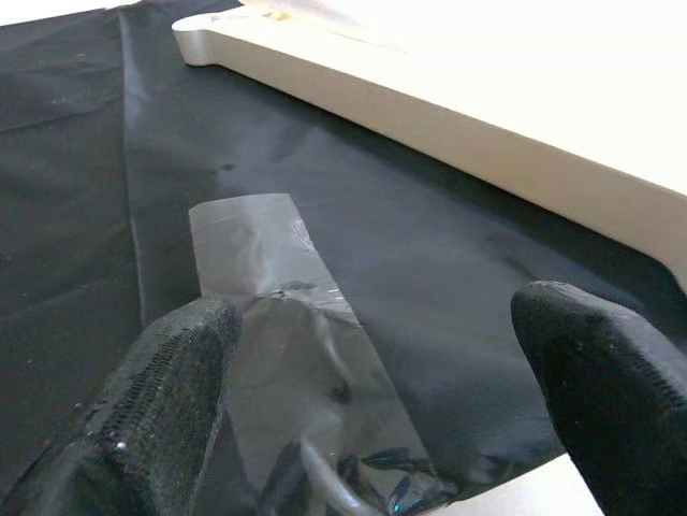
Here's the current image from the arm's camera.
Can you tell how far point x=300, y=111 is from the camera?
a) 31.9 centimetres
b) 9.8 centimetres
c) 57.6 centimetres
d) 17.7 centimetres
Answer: a
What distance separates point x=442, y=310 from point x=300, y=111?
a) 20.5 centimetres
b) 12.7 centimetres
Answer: a
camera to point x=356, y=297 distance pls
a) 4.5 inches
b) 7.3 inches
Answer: b
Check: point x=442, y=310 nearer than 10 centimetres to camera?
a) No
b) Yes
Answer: a
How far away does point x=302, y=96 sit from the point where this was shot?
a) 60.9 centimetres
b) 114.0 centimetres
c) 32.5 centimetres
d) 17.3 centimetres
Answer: c
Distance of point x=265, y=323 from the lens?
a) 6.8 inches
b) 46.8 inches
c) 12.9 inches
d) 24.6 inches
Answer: a
